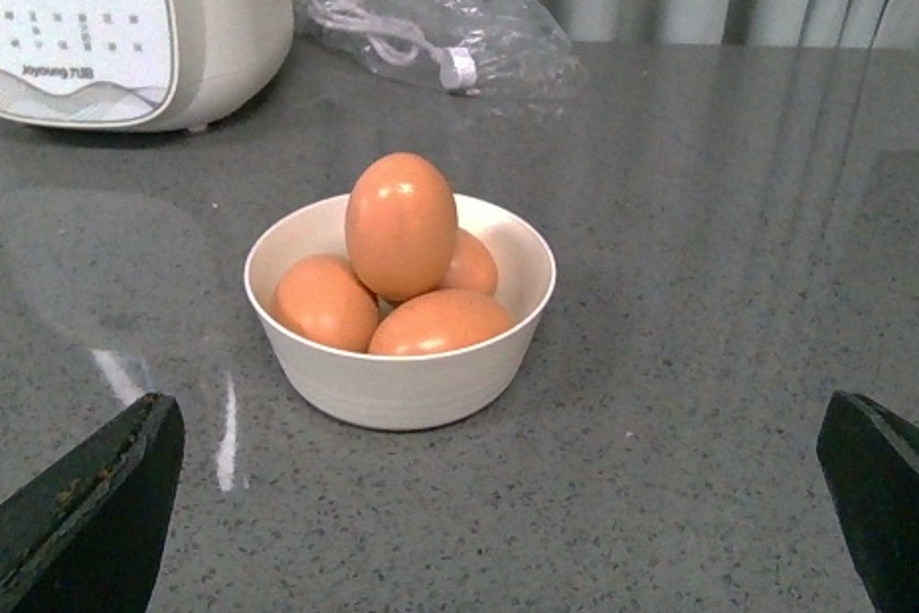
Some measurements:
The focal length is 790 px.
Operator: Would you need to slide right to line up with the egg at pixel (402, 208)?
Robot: no
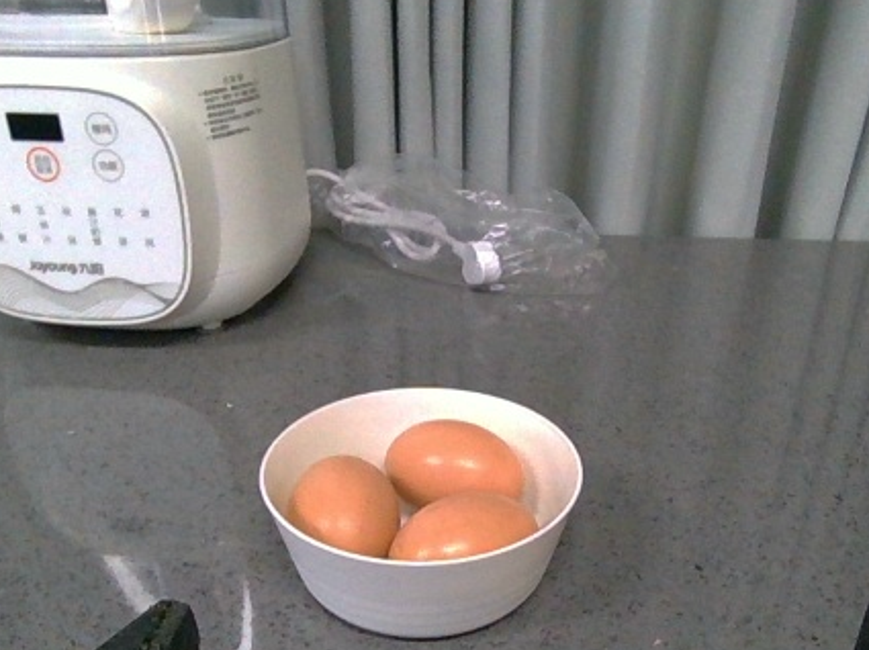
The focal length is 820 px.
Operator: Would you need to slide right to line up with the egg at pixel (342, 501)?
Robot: no
